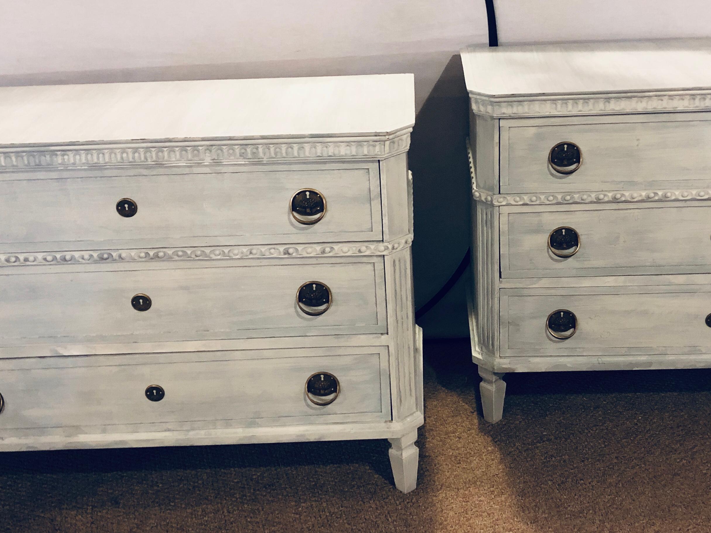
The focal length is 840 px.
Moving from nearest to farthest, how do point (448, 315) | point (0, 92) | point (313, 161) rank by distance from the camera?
1. point (313, 161)
2. point (0, 92)
3. point (448, 315)

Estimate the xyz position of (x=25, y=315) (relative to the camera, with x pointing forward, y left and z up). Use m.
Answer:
(1.53, 0.58, -0.09)

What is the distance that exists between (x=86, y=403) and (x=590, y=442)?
1017mm

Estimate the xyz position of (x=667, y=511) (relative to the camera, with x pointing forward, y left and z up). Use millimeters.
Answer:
(1531, -584, -460)

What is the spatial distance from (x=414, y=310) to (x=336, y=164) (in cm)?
61

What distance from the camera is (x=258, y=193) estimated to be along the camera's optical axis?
4.63 ft

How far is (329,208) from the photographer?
4.63ft

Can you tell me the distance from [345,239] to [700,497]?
2.77 ft

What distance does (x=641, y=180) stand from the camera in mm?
1533

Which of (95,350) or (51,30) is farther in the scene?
(51,30)

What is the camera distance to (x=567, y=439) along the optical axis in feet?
5.79

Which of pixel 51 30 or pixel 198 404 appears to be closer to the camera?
pixel 198 404

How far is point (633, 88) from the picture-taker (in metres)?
1.46

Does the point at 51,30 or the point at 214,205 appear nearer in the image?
the point at 214,205

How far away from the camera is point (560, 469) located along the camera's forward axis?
1674 mm

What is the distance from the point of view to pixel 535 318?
1.67 metres

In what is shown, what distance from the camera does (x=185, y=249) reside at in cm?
146

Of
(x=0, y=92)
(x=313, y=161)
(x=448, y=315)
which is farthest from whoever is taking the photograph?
(x=448, y=315)

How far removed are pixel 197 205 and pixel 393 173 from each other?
34 cm

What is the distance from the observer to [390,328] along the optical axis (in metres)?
1.50

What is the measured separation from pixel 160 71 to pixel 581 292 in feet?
3.45

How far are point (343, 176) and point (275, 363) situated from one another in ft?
1.29

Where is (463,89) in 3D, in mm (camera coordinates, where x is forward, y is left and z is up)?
(1917, -248, 408)
